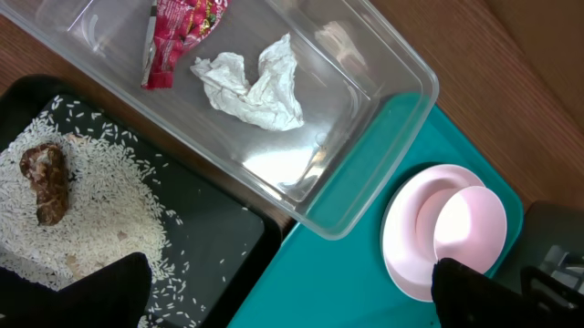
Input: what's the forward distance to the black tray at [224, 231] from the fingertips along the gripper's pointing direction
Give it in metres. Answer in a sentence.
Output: Ignoring sideways offset, the black tray at [224, 231] is ahead of the fingertips along the tool axis by 0.191 metres.
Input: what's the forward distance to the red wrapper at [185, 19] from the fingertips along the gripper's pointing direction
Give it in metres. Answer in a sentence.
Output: Ignoring sideways offset, the red wrapper at [185, 19] is ahead of the fingertips along the tool axis by 0.238 metres.
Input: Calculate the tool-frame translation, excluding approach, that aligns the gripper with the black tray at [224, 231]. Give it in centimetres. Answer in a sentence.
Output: In the gripper frame, pointing the fingers straight at the black tray at [224, 231] calls for a shift of 7.7 centimetres left and 13.9 centimetres down.
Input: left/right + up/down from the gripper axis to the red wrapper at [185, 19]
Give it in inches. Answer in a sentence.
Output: To center the red wrapper at [185, 19] on the tool axis, the gripper moves 4.0 inches left and 2.9 inches up.
